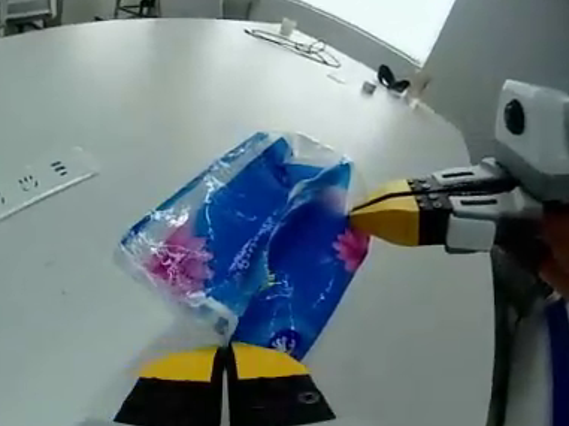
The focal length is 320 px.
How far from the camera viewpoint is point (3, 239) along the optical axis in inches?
7.69

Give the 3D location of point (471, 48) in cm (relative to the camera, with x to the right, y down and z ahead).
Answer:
(124.5, -100.0, 154.2)

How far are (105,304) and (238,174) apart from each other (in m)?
0.153

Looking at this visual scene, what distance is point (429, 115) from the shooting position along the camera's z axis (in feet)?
4.316

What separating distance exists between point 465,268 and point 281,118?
0.438 metres

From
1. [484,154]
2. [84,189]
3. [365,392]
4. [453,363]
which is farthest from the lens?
[484,154]

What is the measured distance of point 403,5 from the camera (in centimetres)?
167.8

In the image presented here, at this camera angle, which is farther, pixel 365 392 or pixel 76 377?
pixel 365 392

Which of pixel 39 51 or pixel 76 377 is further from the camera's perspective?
pixel 39 51

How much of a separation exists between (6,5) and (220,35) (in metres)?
2.062

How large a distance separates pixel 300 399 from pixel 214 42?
0.966 metres

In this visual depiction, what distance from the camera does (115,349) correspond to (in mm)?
191

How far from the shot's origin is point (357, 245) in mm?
195

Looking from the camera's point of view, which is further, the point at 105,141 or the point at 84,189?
the point at 105,141

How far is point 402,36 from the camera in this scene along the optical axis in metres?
1.803

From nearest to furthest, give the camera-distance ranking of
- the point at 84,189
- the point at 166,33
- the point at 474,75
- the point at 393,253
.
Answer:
the point at 84,189, the point at 393,253, the point at 166,33, the point at 474,75

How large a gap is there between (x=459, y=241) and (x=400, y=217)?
42 millimetres

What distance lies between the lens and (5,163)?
0.246m

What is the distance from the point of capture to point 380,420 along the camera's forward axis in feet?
0.777

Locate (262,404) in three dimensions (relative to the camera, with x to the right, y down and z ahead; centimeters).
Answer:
(-0.4, 5.1, 7.3)

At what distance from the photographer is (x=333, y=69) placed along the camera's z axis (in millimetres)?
1131

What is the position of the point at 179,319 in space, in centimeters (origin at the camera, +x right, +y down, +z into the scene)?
(-8.2, 8.7, 23.4)

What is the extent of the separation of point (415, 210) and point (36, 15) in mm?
2823
